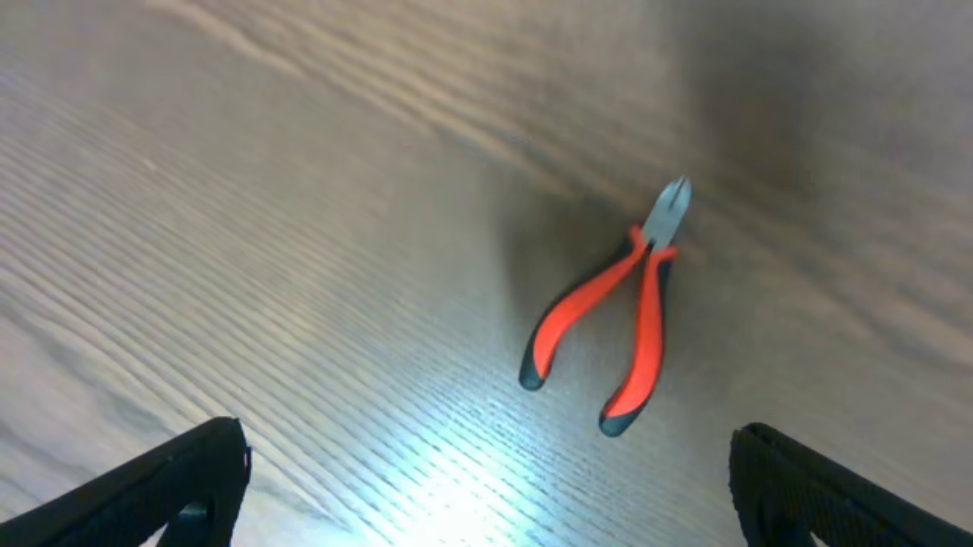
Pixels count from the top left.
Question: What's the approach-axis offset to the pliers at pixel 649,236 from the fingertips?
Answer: 12.3 centimetres

